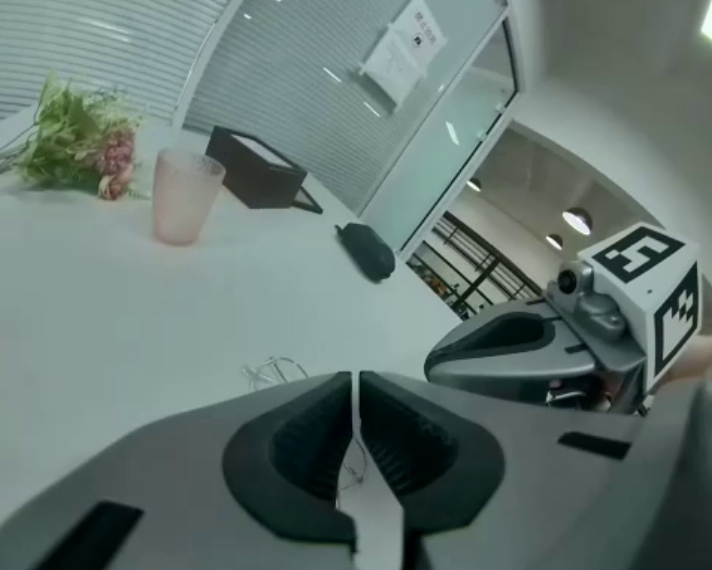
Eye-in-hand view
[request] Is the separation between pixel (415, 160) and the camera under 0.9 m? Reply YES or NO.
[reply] NO.
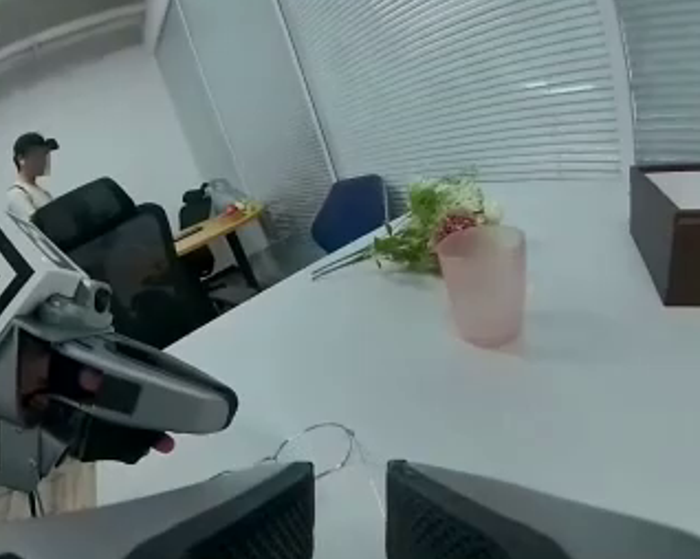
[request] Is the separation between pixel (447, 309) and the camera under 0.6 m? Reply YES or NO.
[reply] YES.
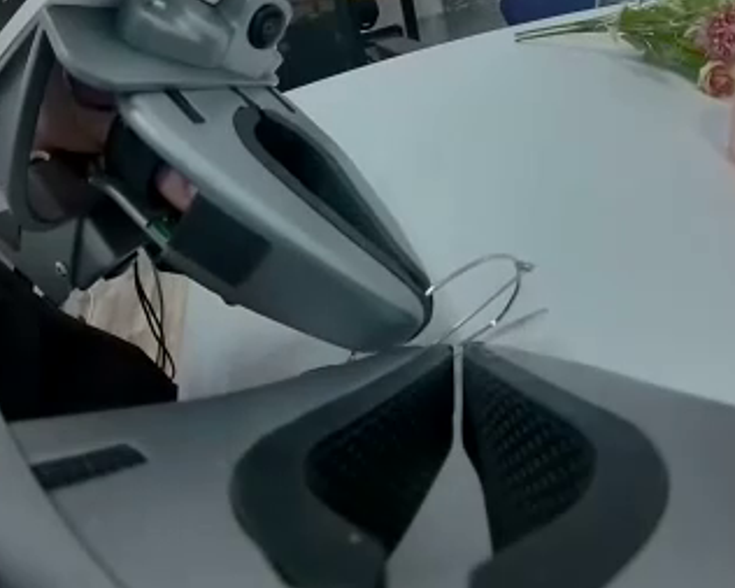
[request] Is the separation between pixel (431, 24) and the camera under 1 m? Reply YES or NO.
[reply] NO.
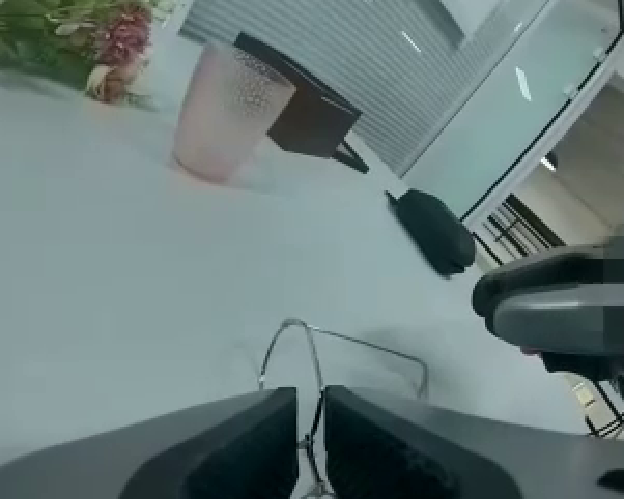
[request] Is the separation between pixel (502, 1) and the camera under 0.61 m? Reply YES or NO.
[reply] NO.
